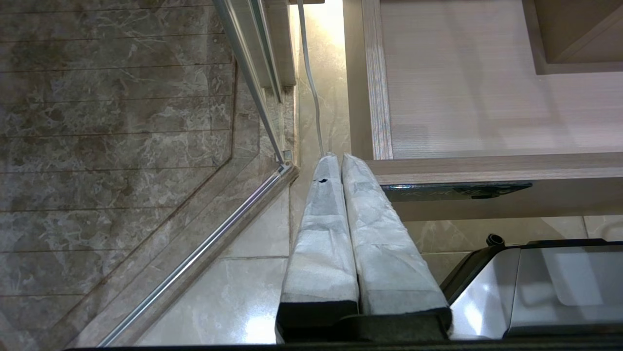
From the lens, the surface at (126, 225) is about 51.0 centimetres away.
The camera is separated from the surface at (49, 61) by 59.7 centimetres.
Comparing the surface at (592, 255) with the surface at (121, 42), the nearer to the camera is the surface at (592, 255).
